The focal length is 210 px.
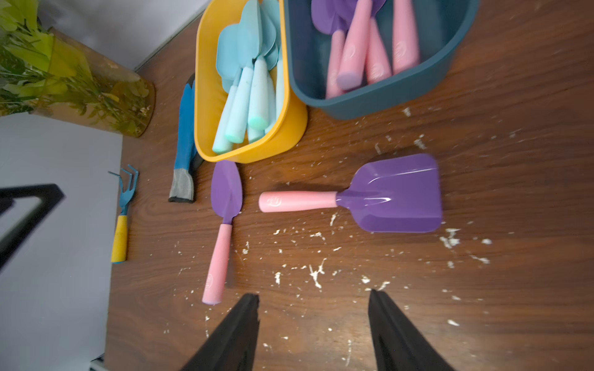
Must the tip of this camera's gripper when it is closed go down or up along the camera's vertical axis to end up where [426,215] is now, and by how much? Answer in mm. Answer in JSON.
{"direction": "up", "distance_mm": 26}

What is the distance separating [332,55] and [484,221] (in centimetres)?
22.0

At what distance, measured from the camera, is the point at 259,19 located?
29.3 cm

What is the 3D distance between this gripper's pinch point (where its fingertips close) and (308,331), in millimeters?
189

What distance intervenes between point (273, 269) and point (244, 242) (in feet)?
0.214

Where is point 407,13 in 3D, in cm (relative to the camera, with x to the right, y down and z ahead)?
(10.3, -16.6, 21.4)

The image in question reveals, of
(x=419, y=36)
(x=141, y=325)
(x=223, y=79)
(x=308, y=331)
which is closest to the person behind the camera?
(x=419, y=36)

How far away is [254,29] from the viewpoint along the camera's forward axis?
0.985 ft

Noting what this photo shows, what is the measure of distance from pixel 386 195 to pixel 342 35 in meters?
0.184

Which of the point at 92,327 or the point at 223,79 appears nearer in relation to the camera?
the point at 223,79

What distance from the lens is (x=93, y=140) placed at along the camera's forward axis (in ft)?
1.868

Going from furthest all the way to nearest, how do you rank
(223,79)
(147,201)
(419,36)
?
(147,201) > (223,79) > (419,36)

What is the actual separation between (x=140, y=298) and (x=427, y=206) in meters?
0.581

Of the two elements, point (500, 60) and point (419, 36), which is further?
point (419, 36)

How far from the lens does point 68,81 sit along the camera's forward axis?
406mm

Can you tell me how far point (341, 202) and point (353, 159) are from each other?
5.1 cm

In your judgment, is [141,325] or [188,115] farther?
[141,325]

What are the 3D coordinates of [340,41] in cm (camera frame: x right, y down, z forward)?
(3.9, -15.8, 24.4)

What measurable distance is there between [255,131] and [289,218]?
4.68 inches

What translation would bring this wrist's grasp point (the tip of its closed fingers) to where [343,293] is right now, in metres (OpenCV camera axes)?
(0.041, 0.061, 0.138)

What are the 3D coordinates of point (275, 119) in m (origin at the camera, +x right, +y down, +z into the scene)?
(-0.040, -0.083, 0.275)

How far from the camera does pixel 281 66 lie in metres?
0.291

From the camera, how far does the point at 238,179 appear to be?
327 mm

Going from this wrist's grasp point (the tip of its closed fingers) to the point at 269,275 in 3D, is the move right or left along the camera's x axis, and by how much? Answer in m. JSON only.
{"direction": "left", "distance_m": 0.052}

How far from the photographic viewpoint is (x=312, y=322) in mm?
247

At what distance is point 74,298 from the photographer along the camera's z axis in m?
0.495

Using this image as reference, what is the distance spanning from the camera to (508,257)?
17.1cm
